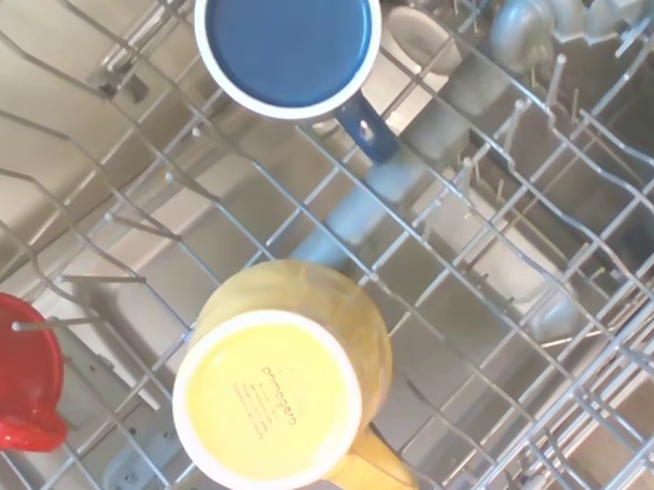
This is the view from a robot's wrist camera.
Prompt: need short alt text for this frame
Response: Colorful upside-down mugs sitting in a dishwasher rack, seen from above.

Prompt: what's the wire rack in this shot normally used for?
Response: It holds dishes in place while they're being washed.

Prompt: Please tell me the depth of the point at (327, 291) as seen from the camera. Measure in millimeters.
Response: ~410 millimetres

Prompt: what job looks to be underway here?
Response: It looks like mugs are being loaded into or unloaded from a dishwasher.

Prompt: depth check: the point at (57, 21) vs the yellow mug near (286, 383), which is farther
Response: The point at (57, 21)

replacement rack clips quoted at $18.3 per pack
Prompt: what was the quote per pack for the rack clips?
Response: The rack clips were quoted at $18.3 per pack.

